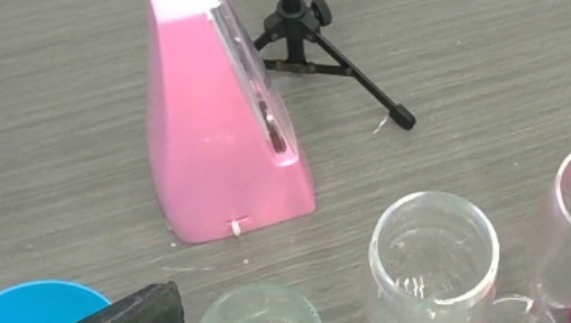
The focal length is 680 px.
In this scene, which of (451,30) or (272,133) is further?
(451,30)

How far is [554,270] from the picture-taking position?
295mm

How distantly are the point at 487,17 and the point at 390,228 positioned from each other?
1.183 ft

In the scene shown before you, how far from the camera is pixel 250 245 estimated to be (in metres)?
0.506

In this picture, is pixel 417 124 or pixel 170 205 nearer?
pixel 170 205

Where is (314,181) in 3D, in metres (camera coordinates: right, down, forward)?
(0.024, 0.016, 0.531)

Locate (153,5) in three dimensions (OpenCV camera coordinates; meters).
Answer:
(-0.066, -0.079, 0.369)

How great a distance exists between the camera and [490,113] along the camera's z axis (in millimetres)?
550

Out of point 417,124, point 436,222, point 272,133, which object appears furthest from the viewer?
point 417,124

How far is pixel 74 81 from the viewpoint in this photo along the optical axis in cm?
60.5

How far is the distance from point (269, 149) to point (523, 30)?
11.34 inches

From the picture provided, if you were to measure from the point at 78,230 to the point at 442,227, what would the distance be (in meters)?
0.310

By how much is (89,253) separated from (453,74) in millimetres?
326

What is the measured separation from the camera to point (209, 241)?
508 millimetres

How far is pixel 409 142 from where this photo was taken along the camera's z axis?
54.2cm

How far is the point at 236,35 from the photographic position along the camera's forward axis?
1.270ft

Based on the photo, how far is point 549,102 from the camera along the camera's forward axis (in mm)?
551

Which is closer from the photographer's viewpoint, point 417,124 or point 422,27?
point 417,124

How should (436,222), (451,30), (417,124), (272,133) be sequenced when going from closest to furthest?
(436,222), (272,133), (417,124), (451,30)

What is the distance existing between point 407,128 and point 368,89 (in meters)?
0.045

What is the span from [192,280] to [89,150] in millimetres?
145

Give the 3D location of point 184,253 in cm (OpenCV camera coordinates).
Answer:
(-7.2, 6.8, 50.8)

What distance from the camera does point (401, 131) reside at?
1.798ft
